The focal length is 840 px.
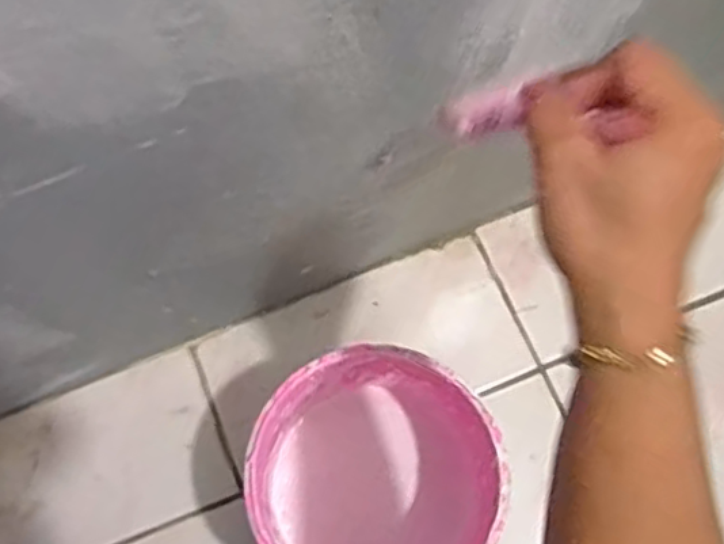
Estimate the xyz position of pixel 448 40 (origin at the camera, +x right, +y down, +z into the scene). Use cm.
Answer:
(4.8, -13.0, 47.0)

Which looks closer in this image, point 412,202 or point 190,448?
point 412,202

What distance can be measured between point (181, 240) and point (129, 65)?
0.199 metres

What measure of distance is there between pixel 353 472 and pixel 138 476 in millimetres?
188

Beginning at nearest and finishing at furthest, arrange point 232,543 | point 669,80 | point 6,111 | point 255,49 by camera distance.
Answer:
point 669,80 → point 6,111 → point 255,49 → point 232,543

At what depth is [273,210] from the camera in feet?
1.875

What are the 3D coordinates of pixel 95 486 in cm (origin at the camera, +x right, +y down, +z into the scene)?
(-23.0, 18.4, 71.8)

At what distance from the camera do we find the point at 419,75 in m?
0.495

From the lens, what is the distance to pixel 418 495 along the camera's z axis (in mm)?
674

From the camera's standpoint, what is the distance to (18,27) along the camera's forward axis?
0.316 metres

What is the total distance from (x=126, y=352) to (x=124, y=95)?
1.200ft

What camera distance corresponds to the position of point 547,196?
1.061ft

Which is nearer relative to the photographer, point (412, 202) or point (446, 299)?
point (412, 202)

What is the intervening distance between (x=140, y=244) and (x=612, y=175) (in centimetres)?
32.5

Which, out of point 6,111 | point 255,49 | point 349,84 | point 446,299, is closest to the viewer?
point 6,111

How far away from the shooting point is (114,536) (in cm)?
70.8

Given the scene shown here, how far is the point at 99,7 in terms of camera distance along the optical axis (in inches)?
12.80

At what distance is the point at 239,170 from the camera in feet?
1.655

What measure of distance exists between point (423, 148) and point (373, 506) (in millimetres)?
299

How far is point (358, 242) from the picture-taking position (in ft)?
2.280

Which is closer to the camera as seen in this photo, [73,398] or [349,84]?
[349,84]

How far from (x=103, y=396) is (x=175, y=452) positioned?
0.266ft

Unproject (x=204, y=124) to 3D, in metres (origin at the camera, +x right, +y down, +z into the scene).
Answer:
(-0.083, -0.077, 0.435)
